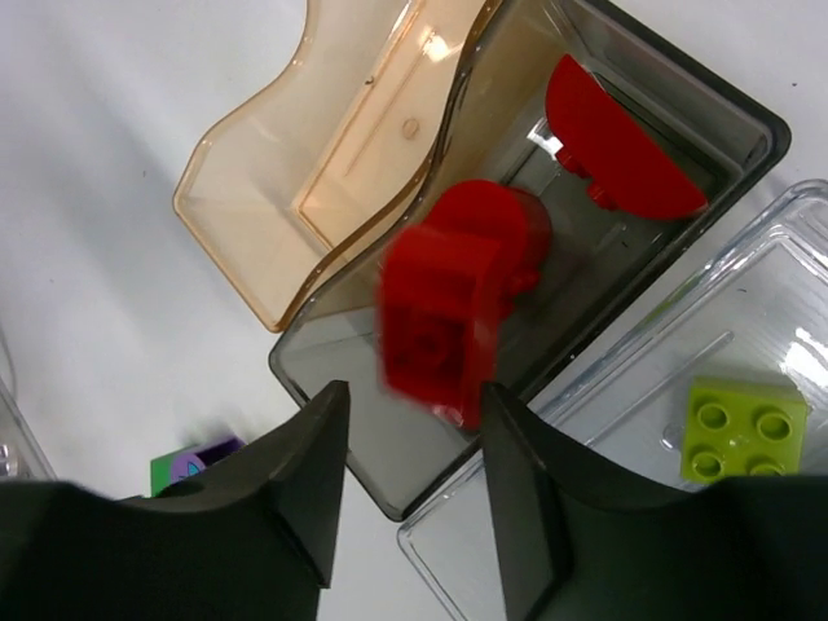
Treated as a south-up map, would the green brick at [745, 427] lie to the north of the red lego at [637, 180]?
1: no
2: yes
2
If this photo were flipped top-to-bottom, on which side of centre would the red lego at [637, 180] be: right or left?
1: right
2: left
1
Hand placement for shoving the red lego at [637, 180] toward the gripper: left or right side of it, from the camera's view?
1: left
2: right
2
